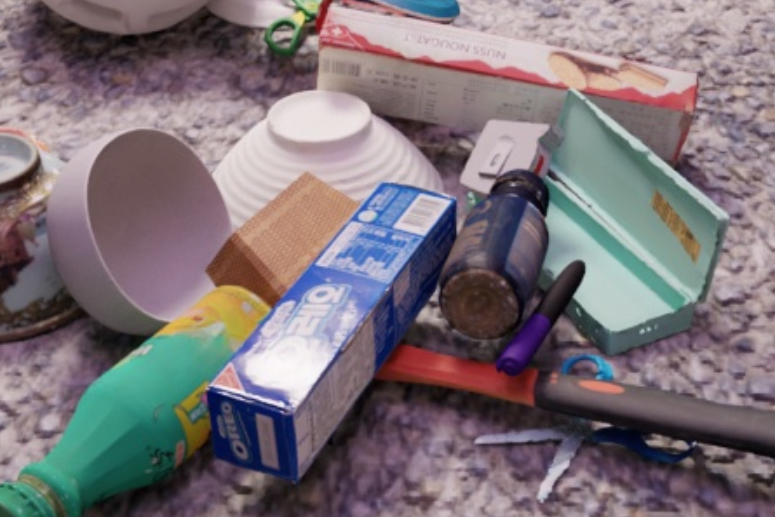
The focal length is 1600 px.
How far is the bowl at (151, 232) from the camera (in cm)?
103.1
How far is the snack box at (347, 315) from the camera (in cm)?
94.0
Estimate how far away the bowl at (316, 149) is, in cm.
114.8
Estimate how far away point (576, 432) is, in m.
0.921
